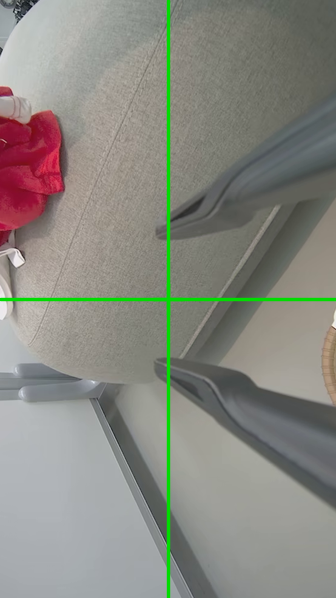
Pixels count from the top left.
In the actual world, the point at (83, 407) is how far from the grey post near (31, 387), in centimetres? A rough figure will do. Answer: 12 cm
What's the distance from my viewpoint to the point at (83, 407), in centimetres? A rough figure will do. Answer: 65 cm
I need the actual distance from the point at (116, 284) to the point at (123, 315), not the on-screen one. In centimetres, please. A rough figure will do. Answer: 4 cm
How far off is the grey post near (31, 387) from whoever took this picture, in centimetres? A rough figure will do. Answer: 60 cm
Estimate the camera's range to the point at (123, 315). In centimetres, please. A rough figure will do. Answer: 34 cm
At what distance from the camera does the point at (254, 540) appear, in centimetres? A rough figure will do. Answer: 42 cm
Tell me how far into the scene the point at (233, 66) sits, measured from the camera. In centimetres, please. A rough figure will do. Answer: 26 cm
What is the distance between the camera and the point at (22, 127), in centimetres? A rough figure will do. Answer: 27 cm
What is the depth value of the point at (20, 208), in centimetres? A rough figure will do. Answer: 28 cm
